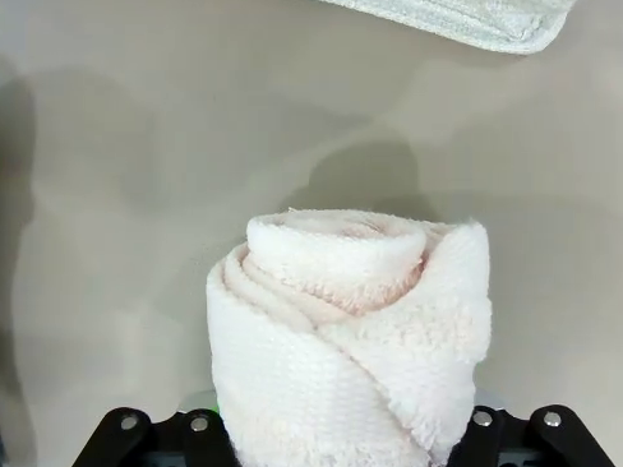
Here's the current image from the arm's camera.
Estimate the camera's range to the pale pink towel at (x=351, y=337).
8.3 cm
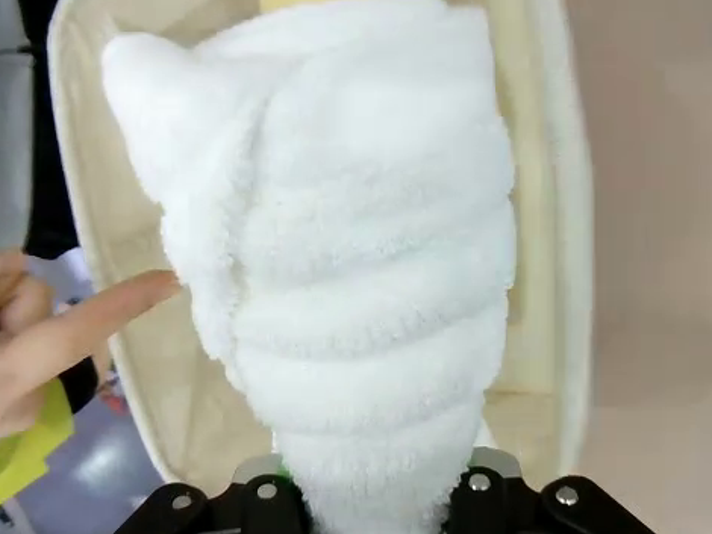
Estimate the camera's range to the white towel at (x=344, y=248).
8.8 cm
